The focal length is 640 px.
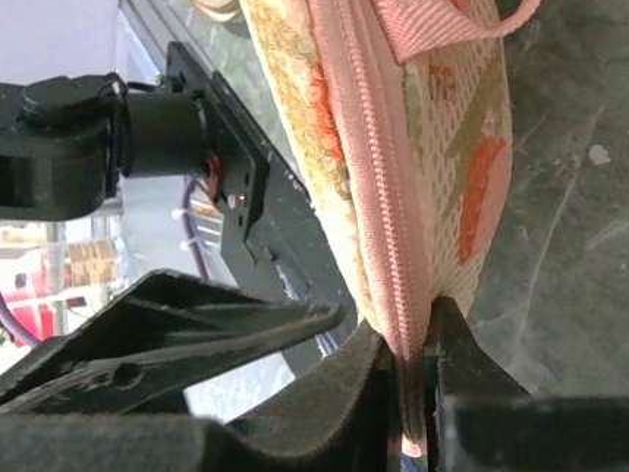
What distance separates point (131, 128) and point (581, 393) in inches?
14.03

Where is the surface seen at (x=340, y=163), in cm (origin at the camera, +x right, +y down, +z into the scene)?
(0.5, -1.3, 11.3)

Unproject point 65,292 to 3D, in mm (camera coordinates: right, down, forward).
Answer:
(-284, 66, 816)

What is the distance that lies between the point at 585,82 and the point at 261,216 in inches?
11.32

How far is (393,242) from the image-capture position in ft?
0.359

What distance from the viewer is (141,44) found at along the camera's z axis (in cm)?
66.6

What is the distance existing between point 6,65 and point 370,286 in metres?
0.719

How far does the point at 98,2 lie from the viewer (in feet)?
2.377

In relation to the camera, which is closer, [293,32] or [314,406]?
[314,406]

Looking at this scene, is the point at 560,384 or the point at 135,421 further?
the point at 560,384

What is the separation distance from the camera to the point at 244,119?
1.520ft

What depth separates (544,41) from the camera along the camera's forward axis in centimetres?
21.5

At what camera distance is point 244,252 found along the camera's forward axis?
0.488 m

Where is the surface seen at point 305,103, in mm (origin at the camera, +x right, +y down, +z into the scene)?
(-1, -23, 114)

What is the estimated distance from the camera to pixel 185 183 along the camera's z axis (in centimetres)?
59.1

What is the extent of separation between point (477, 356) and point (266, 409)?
0.110ft

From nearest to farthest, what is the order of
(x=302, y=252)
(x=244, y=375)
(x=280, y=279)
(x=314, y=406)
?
(x=314, y=406)
(x=302, y=252)
(x=280, y=279)
(x=244, y=375)

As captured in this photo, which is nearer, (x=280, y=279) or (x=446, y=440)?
(x=446, y=440)

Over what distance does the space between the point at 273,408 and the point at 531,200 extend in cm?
17.5

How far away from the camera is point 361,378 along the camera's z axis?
89 mm

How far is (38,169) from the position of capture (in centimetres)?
43.1

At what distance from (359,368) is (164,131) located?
0.409 metres

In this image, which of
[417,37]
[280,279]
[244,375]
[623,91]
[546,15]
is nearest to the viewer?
[417,37]
